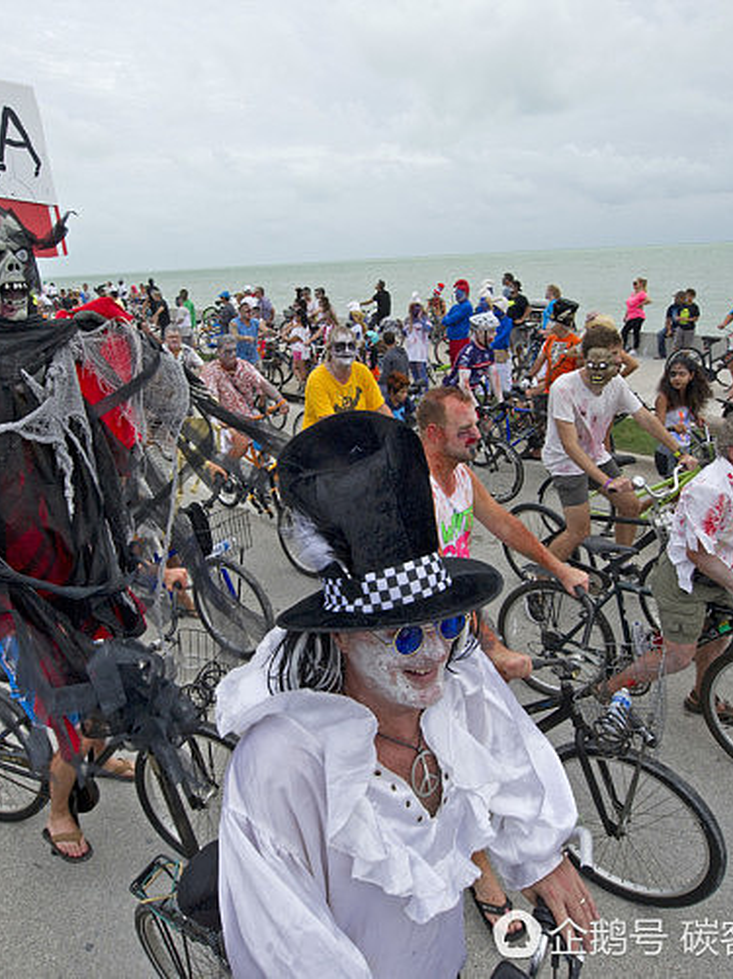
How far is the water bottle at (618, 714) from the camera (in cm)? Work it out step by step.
Edge pixels: (627, 689), (611, 735)
Physical size ≈ 20.1 cm
Apparent size = √((627 - 611)² + (735 - 689)²) = 49 px
Focal length ≈ 650 px
Depth = focal length × physical size / apparent size = 650 × 20.1 / 49 = 266.6 cm
